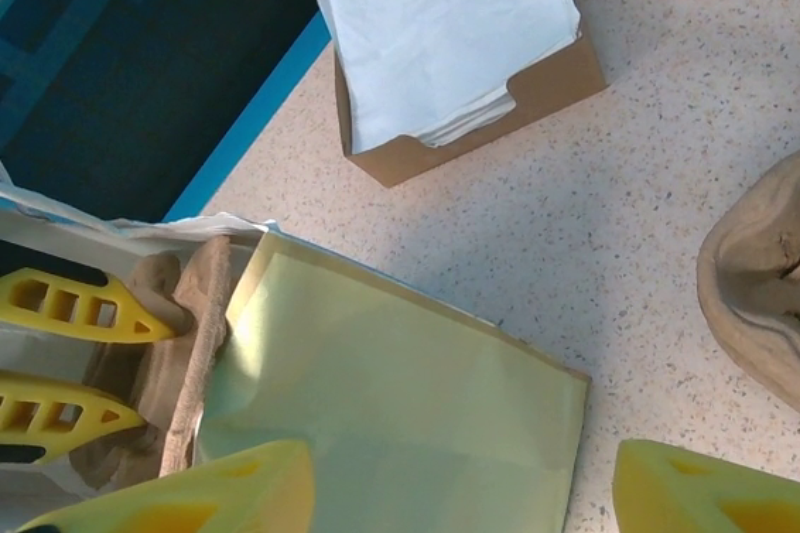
For alignment with the napkin box at (x=567, y=78), the direction of travel is right.
In the pointing direction, the distance still to close between the jaws and the napkin box at (x=567, y=78) is 0.35 m.
